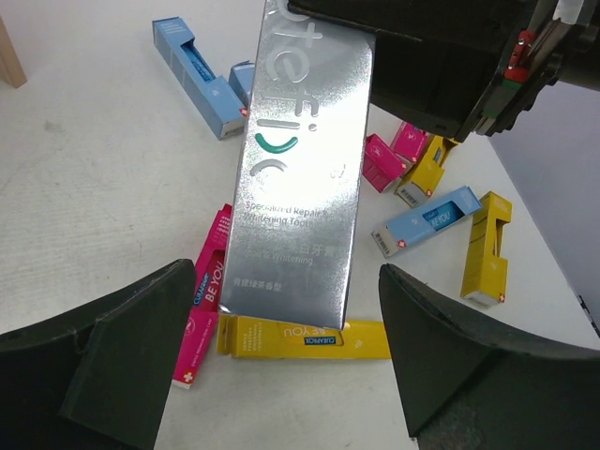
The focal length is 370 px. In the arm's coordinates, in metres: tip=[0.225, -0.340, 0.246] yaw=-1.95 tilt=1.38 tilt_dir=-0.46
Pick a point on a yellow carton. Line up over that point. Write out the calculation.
Yellow carton: at (486, 269)
Where the gripper would land: (285, 271)
Error right in the picture ~ 0.316 m
Error up in the picture ~ 0.111 m
Picture right, in the arm's axes = (cos(yaw), sin(yaw)) = (cos(-1.95), sin(-1.95)) = (-0.370, -0.929)
Picture up, in the arm's axes = (-sin(yaw), cos(yaw)) = (0.929, -0.370)
Move = error right * picture right + error up * picture up = 0.316 * (-0.370, -0.929) + 0.111 * (0.929, -0.370) = (-0.014, -0.335) m
Target = tip + move = (0.225, -0.340) + (-0.014, -0.335) = (0.211, -0.675) m
Distance to move = sqrt((-0.014)**2 + (-0.335)**2) = 0.335 m
Lined up to begin with (within 0.02 m)? 0.335 >= 0.02, so no
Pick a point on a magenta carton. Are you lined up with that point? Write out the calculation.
Magenta carton: at (409, 142)
Where the gripper would land: (285, 271)
Error right in the picture ~ 0.227 m
Error up in the picture ~ 0.278 m
Picture right, in the arm's axes = (cos(yaw), sin(yaw)) = (cos(-1.95), sin(-1.95)) = (-0.370, -0.929)
Picture up, in the arm's axes = (-sin(yaw), cos(yaw)) = (0.929, -0.370)
Move = error right * picture right + error up * picture up = 0.227 * (-0.370, -0.929) + 0.278 * (0.929, -0.370) = (0.174, -0.314) m
Target = tip + move = (0.225, -0.340) + (0.174, -0.314) = (0.399, -0.654) m
Distance to move = sqrt(0.174**2 + (-0.314)**2) = 0.359 m
Lined up (within 0.02 m)? 0.359 >= 0.02, so no
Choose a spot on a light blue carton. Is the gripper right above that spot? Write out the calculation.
Light blue carton: at (209, 91)
Where the gripper would land: (285, 271)
Error right in the picture ~ -0.038 m
Error up in the picture ~ 0.277 m
Picture right, in the arm's axes = (cos(yaw), sin(yaw)) = (cos(-1.95), sin(-1.95)) = (-0.370, -0.929)
Picture up, in the arm's axes = (-sin(yaw), cos(yaw)) = (0.929, -0.370)
Move = error right * picture right + error up * picture up = -0.038 * (-0.370, -0.929) + 0.277 * (0.929, -0.370) = (0.271, -0.067) m
Target = tip + move = (0.225, -0.340) + (0.271, -0.067) = (0.496, -0.407) m
Distance to move = sqrt(0.271**2 + (-0.067)**2) = 0.279 m
Lined up (within 0.02 m)? 0.279 >= 0.02, so no
